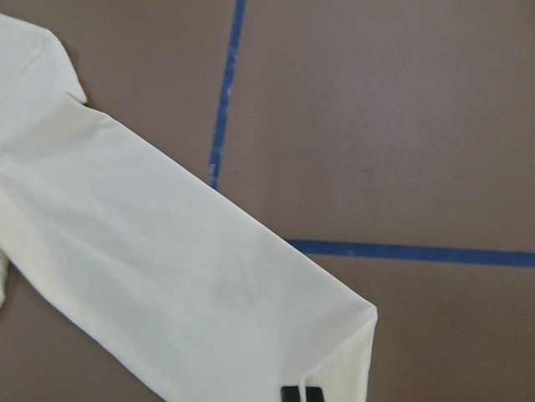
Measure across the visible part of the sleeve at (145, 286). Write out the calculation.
Actual size ~ 14.2 cm
Endpoints: (99, 342), (221, 196)
Size in the image = sqrt((221 - 99)**2 + (342 - 196)**2) = 190 px
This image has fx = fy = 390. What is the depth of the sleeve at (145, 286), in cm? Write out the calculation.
Depth = focal length * actual size / size in the image = 390 * 14.2 / 190 = 29.1 cm
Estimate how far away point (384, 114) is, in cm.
30.6
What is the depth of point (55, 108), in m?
0.377
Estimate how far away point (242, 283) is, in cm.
28.2
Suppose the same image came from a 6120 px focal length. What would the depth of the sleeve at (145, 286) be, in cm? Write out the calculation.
Depth = focal length * actual size / size in the image = 6120 * 14.2 / 190 = 457.4 cm
